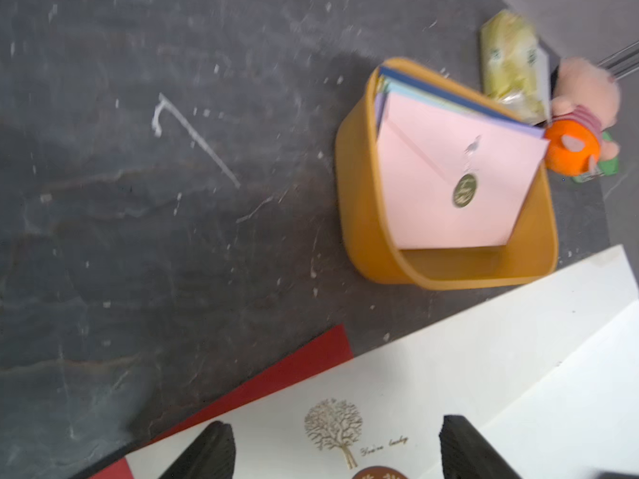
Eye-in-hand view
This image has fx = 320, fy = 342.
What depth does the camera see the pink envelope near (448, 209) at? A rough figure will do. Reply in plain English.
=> The pink envelope near (448, 209) appears at a camera distance of 0.28 m.
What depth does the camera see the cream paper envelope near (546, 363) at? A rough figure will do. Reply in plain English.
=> The cream paper envelope near (546, 363) appears at a camera distance of 0.12 m.
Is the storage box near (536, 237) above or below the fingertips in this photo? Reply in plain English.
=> In the photo, the storage box near (536, 237) is above the fingertips.
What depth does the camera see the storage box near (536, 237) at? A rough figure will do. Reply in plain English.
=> The storage box appears at a camera distance of 0.34 m.
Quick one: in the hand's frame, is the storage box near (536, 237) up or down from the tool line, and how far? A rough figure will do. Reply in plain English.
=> The TCP, moving up or down in gripper coordinates to center on the storage box near (536, 237), needs to go 0.05 m down.
